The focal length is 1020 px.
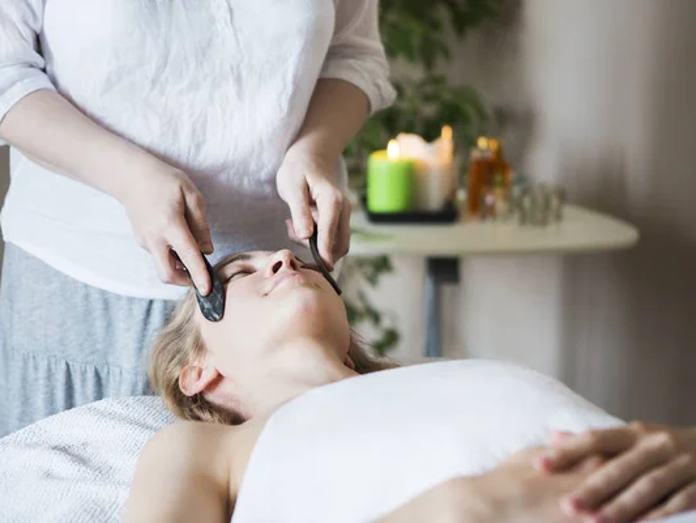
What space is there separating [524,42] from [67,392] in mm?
2127

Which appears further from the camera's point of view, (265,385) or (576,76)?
(576,76)

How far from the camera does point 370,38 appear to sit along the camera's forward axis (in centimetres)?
151

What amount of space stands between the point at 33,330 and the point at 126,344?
0.13 m

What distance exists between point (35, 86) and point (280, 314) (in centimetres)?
40

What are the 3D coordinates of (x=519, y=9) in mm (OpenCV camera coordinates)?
(522, -768, 3121)

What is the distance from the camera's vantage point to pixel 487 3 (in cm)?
310

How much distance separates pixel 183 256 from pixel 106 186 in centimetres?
14

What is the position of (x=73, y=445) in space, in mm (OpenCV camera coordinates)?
(-331, 221, 1242)

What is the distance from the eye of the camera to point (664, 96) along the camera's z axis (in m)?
2.57

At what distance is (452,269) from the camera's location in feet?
8.32

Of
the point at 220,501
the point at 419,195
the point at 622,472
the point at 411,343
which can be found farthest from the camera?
the point at 411,343

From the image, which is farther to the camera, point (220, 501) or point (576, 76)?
point (576, 76)

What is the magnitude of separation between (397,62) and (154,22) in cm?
233

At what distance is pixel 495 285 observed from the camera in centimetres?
333

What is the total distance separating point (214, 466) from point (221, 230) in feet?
1.23

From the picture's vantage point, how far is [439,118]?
9.66 feet

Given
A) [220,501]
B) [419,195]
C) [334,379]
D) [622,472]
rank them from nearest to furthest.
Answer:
[622,472]
[220,501]
[334,379]
[419,195]

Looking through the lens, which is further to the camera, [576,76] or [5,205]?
[576,76]

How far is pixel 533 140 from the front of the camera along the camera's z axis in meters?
3.11

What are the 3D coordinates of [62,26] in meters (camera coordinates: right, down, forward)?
(-0.34, -0.28, 1.23)

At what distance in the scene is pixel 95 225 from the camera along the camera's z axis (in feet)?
4.23

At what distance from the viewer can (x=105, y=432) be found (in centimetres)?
124
